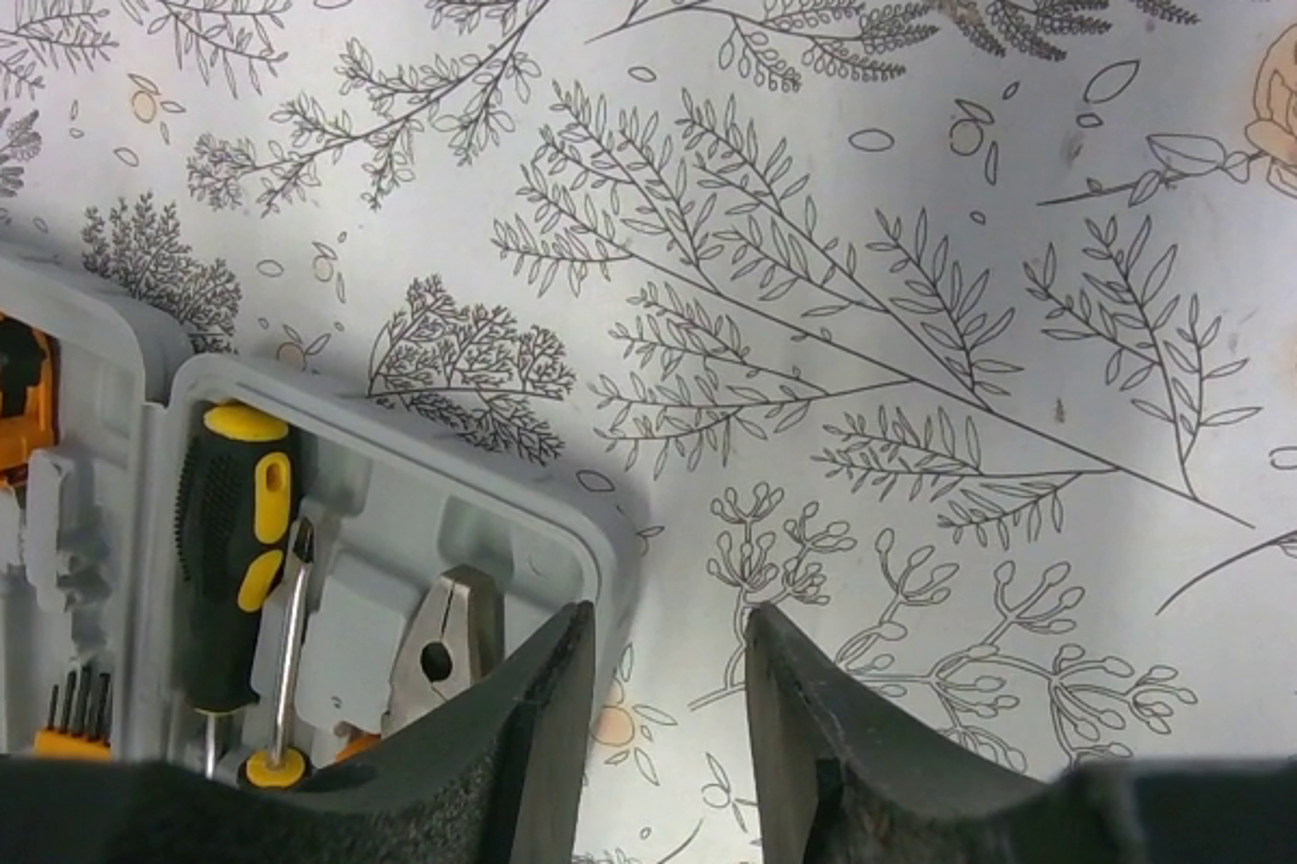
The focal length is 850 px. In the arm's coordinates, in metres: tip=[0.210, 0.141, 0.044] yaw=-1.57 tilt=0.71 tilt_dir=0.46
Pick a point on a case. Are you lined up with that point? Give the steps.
Case: at (74, 564)
Spot straight below the gripper: (734, 562)
Error right in the picture ≈ -0.189 m
Error up in the picture ≈ -0.016 m
Picture right, in the arm's axes = (cos(yaw), sin(yaw)) = (cos(-1.57), sin(-1.57)) = (0.001, -1.000)
Picture up, in the arm's axes = (-sin(yaw), cos(yaw)) = (1.000, 0.001)
Move = error right × picture right + error up × picture up = -0.189 × (0.001, -1.000) + (-0.016) × (1.000, 0.001) = (-0.016, 0.189) m
Target = tip + move = (0.210, 0.141) + (-0.016, 0.189) = (0.194, 0.330) m
Distance to move = √((-0.016)² + 0.189²) = 0.190 m
Lined up (within 0.02 m)? 0.190 ≥ 0.02, so no
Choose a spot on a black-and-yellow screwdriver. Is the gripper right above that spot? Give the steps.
Black-and-yellow screwdriver: at (239, 486)
Spot straight below the gripper: (734, 562)
Error right in the picture ≈ -0.111 m
Error up in the picture ≈ 0.015 m
Picture right, in the arm's axes = (cos(yaw), sin(yaw)) = (cos(-1.57), sin(-1.57)) = (0.001, -1.000)
Picture up, in the arm's axes = (-sin(yaw), cos(yaw)) = (1.000, 0.001)
Move = error right × picture right + error up × picture up = -0.111 × (0.001, -1.000) + 0.015 × (1.000, 0.001) = (0.015, 0.111) m
Target = tip + move = (0.210, 0.141) + (0.015, 0.111) = (0.225, 0.252) m
Distance to move = √(0.015² + 0.111²) = 0.112 m
Lined up (within 0.02 m)? 0.112 ≥ 0.02, so no
